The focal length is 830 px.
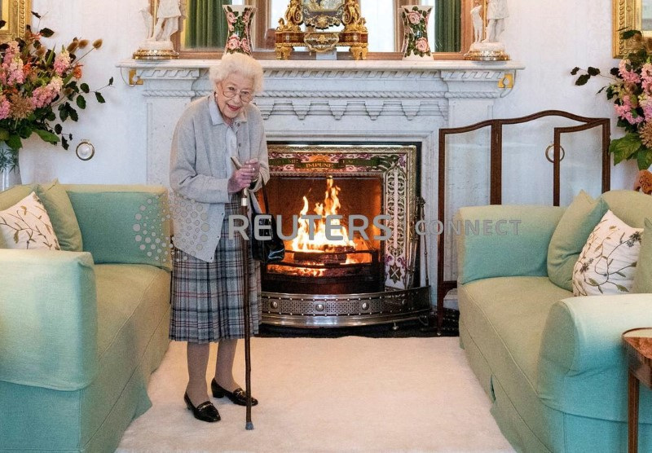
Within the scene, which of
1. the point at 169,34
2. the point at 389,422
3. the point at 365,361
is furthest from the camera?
the point at 169,34

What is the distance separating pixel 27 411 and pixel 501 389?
1.61 meters

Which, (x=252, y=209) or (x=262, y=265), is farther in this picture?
(x=262, y=265)

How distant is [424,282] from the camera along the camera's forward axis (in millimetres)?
4820

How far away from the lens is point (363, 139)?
187 inches

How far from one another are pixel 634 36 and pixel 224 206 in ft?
8.74

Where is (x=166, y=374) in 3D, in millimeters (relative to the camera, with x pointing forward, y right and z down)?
(3596, -686, 637)

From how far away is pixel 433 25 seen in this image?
4734 mm

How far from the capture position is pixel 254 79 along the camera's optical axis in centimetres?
293

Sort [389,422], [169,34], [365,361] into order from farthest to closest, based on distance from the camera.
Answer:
[169,34], [365,361], [389,422]

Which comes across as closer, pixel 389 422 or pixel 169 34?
pixel 389 422

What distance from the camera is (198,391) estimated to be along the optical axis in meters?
3.07

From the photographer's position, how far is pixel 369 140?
4754mm

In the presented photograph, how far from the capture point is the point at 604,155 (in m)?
4.20

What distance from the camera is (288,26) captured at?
4621mm

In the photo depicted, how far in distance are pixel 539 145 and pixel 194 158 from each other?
2444 millimetres

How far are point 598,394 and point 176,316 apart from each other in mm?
1471

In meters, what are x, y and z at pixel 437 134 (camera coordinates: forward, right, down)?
(4.73, 0.63, -0.52)

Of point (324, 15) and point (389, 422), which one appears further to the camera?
point (324, 15)

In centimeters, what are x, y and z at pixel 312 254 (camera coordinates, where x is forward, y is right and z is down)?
(484, -8, 16)

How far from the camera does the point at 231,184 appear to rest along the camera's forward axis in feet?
9.48

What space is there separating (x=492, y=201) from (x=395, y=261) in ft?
2.40

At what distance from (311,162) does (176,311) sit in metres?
1.98
